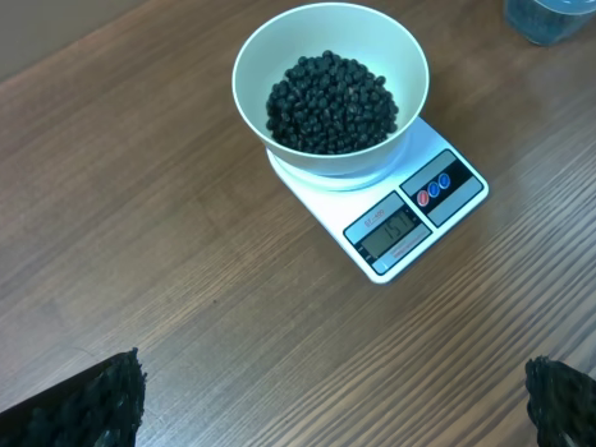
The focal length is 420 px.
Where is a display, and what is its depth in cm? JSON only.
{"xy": [397, 225], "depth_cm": 39.1}
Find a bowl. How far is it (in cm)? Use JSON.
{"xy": [348, 30], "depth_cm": 39.5}
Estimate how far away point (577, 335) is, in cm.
37.4
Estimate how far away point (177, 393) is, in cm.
35.9
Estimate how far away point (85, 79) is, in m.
0.482
